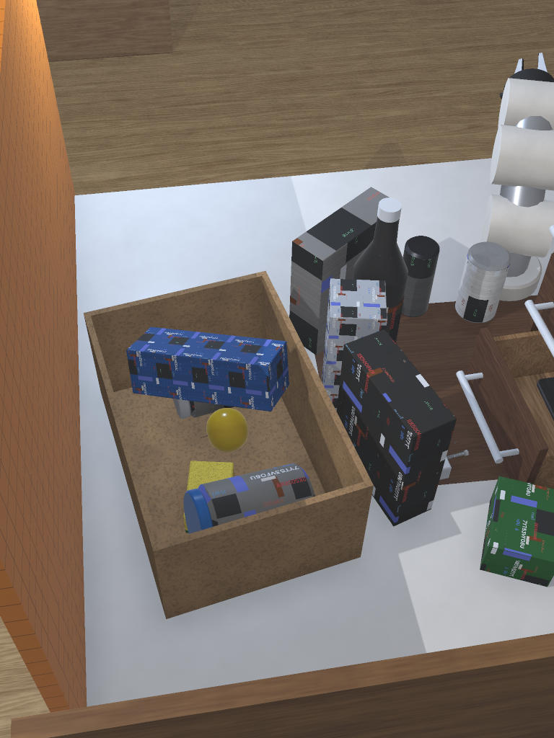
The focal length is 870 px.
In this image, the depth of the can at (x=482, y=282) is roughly 133.7 centimeters.
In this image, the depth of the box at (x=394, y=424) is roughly 104.6 centimeters.
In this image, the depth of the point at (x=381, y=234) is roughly 114.9 centimeters.
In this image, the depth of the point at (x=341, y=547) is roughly 109.2 centimeters.
